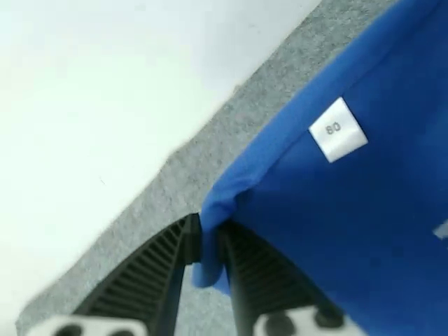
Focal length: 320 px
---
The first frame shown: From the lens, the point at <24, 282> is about 41.8 cm away.
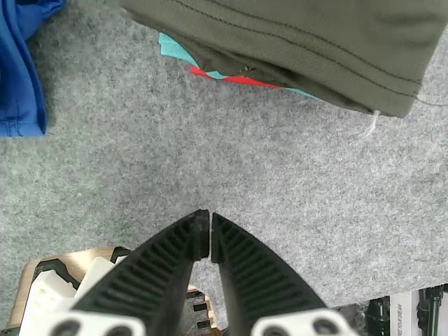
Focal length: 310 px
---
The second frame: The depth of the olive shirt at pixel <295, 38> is 14.1 cm.
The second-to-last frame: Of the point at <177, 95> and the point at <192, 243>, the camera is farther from the point at <177, 95>.
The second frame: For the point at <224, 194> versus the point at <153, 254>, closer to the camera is the point at <153, 254>.
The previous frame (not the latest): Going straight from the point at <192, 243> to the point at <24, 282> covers 41.1 cm.
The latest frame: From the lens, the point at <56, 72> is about 19.5 cm away.
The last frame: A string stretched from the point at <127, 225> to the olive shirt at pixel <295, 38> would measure 16.7 cm.
